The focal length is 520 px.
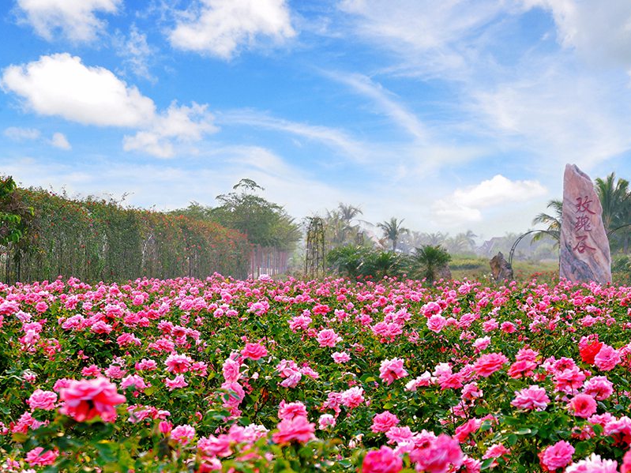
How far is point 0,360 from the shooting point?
10.5 ft

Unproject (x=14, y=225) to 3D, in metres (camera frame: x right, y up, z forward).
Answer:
(-5.05, 0.18, 8.86)

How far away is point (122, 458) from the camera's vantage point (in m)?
1.36

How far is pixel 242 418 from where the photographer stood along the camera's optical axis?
1.77 meters

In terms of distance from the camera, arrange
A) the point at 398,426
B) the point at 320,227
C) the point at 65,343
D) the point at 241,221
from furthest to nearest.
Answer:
the point at 241,221, the point at 320,227, the point at 65,343, the point at 398,426

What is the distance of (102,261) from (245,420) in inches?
458

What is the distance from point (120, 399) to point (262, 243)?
32827mm

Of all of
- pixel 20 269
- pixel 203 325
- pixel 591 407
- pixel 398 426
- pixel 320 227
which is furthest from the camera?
pixel 320 227

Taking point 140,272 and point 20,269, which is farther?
point 140,272

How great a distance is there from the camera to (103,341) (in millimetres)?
3440

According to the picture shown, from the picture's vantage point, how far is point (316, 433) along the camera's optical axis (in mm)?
2260

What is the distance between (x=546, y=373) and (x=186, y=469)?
1837mm

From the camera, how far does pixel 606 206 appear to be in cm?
2902

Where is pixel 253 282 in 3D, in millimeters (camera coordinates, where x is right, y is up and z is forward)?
(-1088, -811, 9237)

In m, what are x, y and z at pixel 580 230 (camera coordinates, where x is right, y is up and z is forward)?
(7.05, 0.15, 13.69)

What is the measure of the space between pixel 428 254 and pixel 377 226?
2784cm

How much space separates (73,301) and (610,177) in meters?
31.6

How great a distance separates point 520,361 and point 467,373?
9.9 inches

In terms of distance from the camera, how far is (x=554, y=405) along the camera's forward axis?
1.99 metres

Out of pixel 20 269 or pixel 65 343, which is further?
pixel 20 269

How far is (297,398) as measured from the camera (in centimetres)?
255

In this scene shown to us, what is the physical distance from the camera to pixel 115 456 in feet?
4.67

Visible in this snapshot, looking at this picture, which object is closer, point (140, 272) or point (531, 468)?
point (531, 468)
